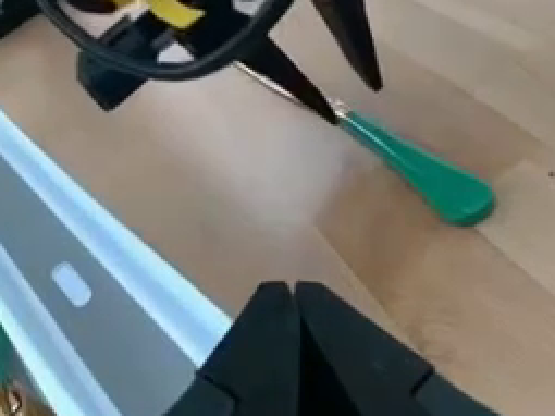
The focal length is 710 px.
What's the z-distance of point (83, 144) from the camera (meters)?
0.479 meters.
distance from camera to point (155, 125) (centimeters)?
45.4 centimeters.
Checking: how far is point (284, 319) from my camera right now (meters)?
0.089 meters.
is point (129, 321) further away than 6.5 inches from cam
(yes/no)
Yes.
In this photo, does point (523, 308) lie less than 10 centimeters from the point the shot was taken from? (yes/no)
No.
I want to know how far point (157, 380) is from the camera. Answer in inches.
11.4 inches.
